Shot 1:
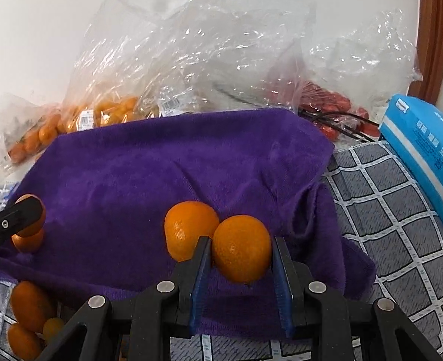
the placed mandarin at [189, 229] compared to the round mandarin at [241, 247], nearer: round mandarin
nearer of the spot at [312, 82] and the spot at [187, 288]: spot at [187, 288]
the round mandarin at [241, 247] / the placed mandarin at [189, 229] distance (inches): 1.8
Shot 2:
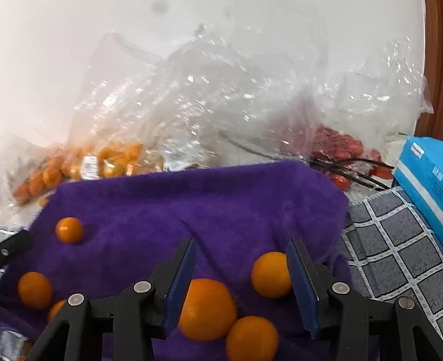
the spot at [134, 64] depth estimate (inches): 10.9
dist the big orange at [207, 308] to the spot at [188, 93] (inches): 9.1
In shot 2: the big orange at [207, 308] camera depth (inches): 4.8
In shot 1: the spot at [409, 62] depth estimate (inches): 8.9
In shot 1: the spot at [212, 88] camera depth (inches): 10.4
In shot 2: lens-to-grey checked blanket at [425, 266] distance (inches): 5.0
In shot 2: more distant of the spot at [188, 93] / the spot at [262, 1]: spot at [188, 93]
